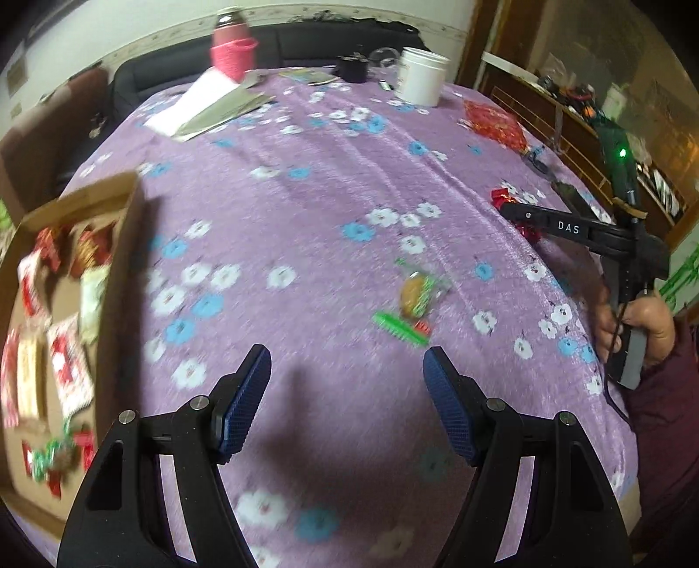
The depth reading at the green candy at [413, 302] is 16 cm.
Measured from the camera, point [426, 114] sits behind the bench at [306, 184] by 14 cm.
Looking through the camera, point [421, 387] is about 15 cm away.
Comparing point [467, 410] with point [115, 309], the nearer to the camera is point [467, 410].
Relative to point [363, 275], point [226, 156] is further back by 6 cm.
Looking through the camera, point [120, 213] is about 19 cm away.
